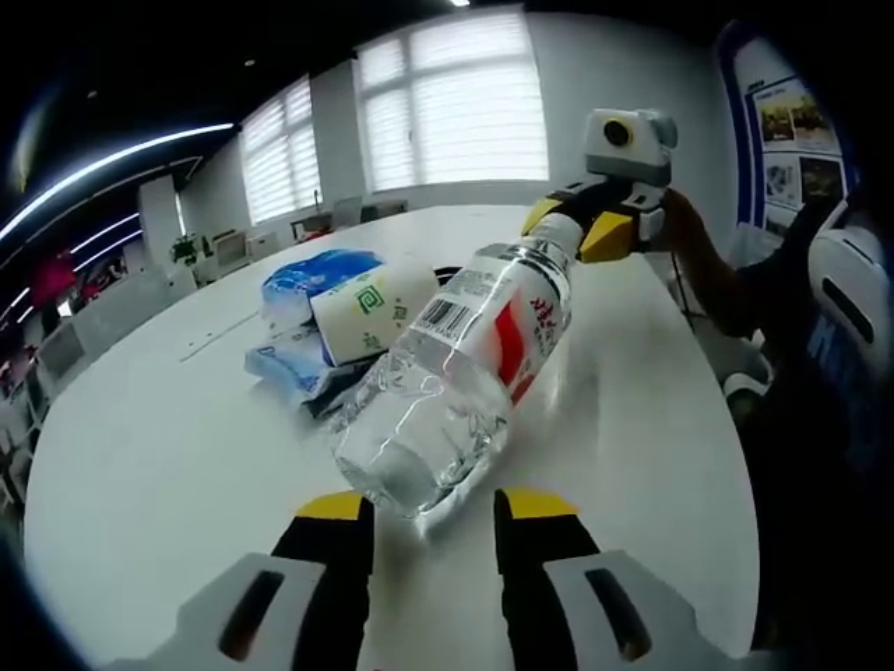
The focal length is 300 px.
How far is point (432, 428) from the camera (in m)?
0.097
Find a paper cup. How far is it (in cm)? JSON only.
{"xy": [361, 315], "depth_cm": 18.8}
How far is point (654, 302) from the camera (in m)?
0.305
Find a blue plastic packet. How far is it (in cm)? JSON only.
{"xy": [287, 292], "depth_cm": 26.0}
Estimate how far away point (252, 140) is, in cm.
283.0
